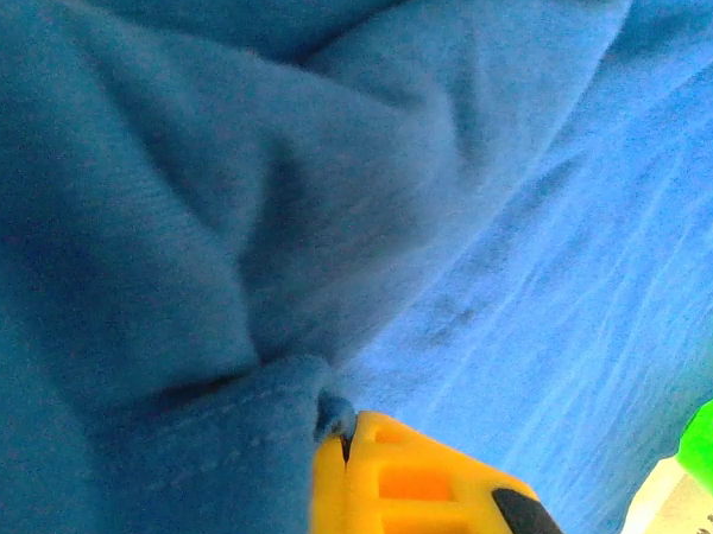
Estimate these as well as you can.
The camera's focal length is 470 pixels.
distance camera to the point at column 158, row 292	6.5cm
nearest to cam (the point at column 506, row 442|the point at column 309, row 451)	the point at column 309, row 451
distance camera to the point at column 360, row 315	9.8cm
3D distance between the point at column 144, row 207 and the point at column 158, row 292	1.2cm
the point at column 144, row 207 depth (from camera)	6.2cm
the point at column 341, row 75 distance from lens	7.9cm
